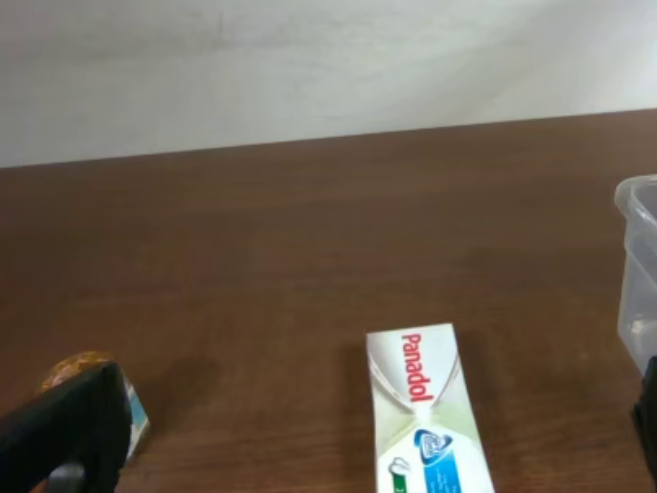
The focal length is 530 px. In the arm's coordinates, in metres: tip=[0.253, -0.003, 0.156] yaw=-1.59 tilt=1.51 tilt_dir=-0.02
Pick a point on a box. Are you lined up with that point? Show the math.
Box: at (428, 441)
Spot straight below the gripper: below the image
Error right in the image ≈ 0.009 m
Error up in the image ≈ 0.087 m
Image right, in the arm's axes = (cos(yaw), sin(yaw)) = (cos(-1.59), sin(-1.59)) = (-0.019, -1.000)
Image up, in the arm's axes = (-sin(yaw), cos(yaw)) = (1.000, -0.019)
Move = error right × image right + error up × image up = 0.009 × (-0.019, -1.000) + 0.087 × (1.000, -0.019) = (0.087, -0.011) m
Target = tip + move = (0.253, -0.003) + (0.087, -0.011) = (0.340, -0.014) m
Distance to move = √(0.087² + (-0.011)²) = 0.088 m
Lined up (within 0.02 m)? 0.088 ≥ 0.02, so no
